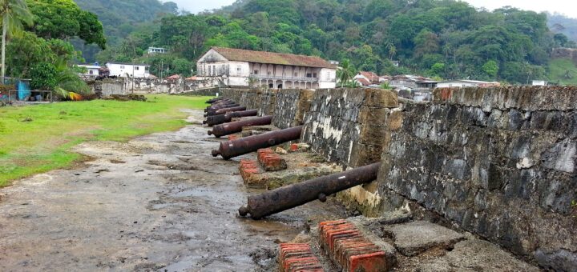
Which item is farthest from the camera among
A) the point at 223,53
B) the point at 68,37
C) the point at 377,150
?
the point at 223,53

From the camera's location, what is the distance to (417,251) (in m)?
3.49

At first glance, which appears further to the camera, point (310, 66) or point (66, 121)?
point (310, 66)

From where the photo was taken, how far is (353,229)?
3902 mm

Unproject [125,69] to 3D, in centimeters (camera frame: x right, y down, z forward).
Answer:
(-2445, -1003, 7419)

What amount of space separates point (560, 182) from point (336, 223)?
1.78m

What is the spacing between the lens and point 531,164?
3.21 metres

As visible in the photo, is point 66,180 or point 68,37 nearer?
point 66,180

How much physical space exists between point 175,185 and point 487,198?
4919 millimetres

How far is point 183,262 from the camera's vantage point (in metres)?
4.19

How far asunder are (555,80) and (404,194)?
69.1 metres

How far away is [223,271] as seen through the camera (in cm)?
403

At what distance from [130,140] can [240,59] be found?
49601 mm

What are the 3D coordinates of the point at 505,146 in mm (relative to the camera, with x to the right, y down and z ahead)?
(1528, 76, 3488)

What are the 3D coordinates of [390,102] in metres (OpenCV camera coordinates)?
(1.33, -0.44, 6.43)

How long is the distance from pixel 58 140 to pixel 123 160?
3.36m

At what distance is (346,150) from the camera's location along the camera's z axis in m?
7.08

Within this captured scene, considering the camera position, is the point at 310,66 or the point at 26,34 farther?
the point at 310,66

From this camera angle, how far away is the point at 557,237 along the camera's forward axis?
2.92 meters

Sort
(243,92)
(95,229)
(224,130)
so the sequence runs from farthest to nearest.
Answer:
(243,92), (224,130), (95,229)

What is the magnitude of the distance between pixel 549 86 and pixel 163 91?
56.1 metres

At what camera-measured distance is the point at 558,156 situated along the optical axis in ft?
9.84

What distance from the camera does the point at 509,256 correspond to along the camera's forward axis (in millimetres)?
3211
